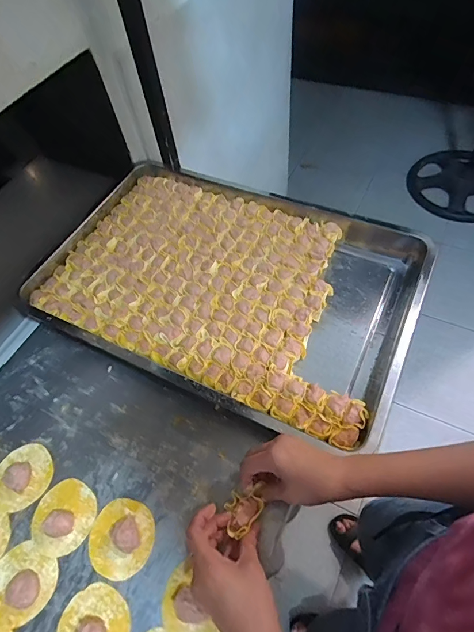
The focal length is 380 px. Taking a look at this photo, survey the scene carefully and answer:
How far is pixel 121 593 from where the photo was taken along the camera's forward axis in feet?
1.399

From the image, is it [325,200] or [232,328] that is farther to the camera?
[325,200]

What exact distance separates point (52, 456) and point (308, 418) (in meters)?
0.348

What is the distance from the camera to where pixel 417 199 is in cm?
181.7

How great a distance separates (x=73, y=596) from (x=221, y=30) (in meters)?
1.160

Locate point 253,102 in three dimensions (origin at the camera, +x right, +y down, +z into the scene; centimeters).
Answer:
(5.3, -66.1, 117.4)

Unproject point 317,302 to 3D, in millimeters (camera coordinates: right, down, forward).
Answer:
(121, -20, 570)

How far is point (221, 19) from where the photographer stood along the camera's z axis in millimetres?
929

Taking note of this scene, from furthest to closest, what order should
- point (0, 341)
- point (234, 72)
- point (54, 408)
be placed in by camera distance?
point (234, 72) > point (0, 341) > point (54, 408)

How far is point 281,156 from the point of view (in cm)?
139.7

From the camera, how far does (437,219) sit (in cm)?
182.9

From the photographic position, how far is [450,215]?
1715 millimetres

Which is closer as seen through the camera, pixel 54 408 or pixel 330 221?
pixel 54 408

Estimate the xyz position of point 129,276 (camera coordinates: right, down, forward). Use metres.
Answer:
(-0.178, -0.066, 0.630)

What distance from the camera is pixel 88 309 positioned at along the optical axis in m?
0.593

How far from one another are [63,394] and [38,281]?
0.208 metres

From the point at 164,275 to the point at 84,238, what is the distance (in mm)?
180

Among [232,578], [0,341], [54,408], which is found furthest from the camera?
[0,341]

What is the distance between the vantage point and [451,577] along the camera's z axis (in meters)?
0.247

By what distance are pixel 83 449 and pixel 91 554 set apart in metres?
0.127

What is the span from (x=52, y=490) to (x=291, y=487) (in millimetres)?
312

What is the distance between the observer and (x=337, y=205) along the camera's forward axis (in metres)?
1.960

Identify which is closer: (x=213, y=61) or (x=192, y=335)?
(x=192, y=335)
